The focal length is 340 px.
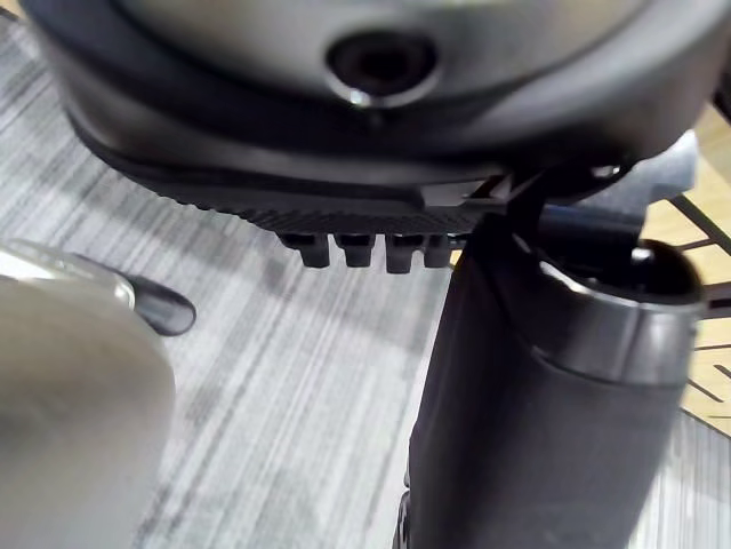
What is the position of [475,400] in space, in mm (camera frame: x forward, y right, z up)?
(56, 16, -18)

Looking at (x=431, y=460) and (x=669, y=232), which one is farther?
(x=669, y=232)

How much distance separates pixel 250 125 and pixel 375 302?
0.63 m

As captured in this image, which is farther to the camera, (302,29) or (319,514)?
(319,514)

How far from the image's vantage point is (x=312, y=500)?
1.890 feet

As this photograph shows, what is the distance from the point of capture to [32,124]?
1.568 ft

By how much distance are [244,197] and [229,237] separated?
56.4 centimetres

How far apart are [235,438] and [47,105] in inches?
22.45

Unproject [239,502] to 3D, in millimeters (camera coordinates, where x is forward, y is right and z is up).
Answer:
(527, -220, -323)

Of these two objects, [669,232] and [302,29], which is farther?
[669,232]

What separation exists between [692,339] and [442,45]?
0.05 meters

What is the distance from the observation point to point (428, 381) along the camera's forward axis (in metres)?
0.07

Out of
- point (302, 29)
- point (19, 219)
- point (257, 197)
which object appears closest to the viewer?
point (302, 29)

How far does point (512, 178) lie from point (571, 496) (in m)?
0.05

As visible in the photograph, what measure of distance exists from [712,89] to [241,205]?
0.08 m

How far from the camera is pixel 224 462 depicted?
0.53m

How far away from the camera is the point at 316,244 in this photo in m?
0.11

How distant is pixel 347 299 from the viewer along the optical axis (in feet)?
2.13

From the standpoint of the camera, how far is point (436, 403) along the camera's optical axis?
6.7 centimetres

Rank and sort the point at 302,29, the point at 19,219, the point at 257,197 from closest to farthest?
the point at 302,29 → the point at 257,197 → the point at 19,219

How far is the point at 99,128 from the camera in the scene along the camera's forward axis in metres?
0.05

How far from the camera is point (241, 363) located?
1.822 feet

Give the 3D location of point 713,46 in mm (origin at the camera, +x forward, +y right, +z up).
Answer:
(40, 40, 30)
